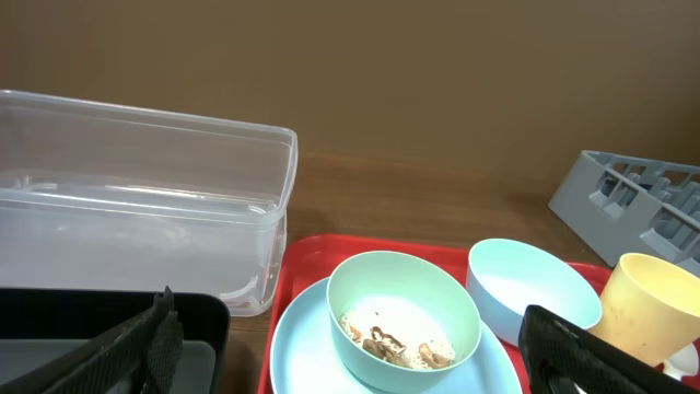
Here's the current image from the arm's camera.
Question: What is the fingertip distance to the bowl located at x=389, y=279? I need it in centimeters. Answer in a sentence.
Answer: I estimate 23.1 cm.

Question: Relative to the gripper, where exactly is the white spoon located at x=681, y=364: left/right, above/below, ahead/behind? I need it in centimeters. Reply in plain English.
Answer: 29.6 cm right, 20.0 cm down and 14.7 cm forward in the hand's frame.

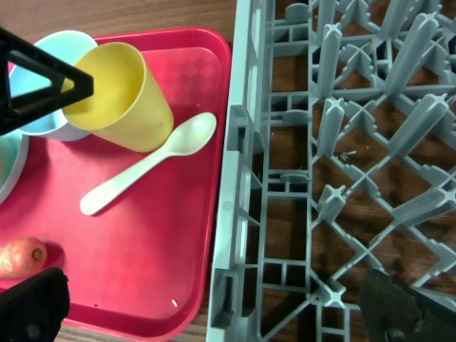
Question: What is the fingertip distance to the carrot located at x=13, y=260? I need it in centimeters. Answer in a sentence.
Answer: I estimate 26.2 cm.

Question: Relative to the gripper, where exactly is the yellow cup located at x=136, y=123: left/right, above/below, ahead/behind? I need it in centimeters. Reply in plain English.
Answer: 6.2 cm left, 0.3 cm up and 16.6 cm forward in the hand's frame.

